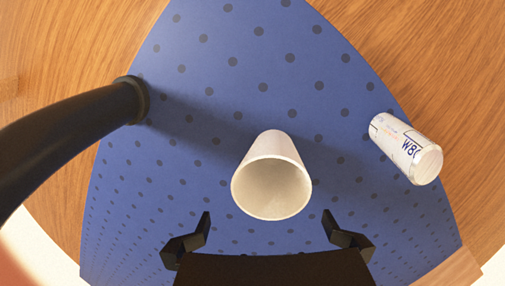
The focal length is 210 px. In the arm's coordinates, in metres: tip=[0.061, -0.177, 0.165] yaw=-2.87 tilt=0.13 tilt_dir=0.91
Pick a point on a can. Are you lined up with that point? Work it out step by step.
Can: pixel (407, 148)
Spot straight below the gripper: (272, 144)
Gap right in the picture ≈ 0.156 m
Gap up in the picture ≈ 0.047 m
Picture right, in the arm's axes = (cos(yaw), sin(yaw)) = (cos(-2.87), sin(-2.87)) = (-0.963, -0.268)
Picture up, in the arm's axes = (-sin(yaw), cos(yaw)) = (0.268, -0.963)
Move = gap right · picture right + gap up · picture up = 0.156 · (-0.963, -0.268) + 0.047 · (0.268, -0.963) = (-0.138, -0.087) m
Goal = tip + move = (0.061, -0.177) + (-0.138, -0.087) = (-0.077, -0.264) m
Distance to move = √((-0.138)² + (-0.087)²) = 0.163 m
Lined up (within 0.02 m)? 0.163 ≥ 0.02, so no
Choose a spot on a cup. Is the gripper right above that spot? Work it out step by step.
Cup: pixel (271, 179)
Spot straight below the gripper: (272, 144)
Gap right in the picture ≈ 0.001 m
Gap up in the picture ≈ -0.041 m
Picture right, in the arm's axes = (cos(yaw), sin(yaw)) = (cos(-2.87), sin(-2.87)) = (-0.963, -0.268)
Picture up, in the arm's axes = (-sin(yaw), cos(yaw)) = (0.268, -0.963)
Move = gap right · picture right + gap up · picture up = 0.001 · (-0.963, -0.268) + (-0.041) · (0.268, -0.963) = (-0.012, 0.039) m
Goal = tip + move = (0.061, -0.177) + (-0.012, 0.039) = (0.049, -0.138) m
Distance to move = √((-0.012)² + 0.039²) = 0.041 m
Lined up (within 0.02 m)? 0.041 ≥ 0.02, so no
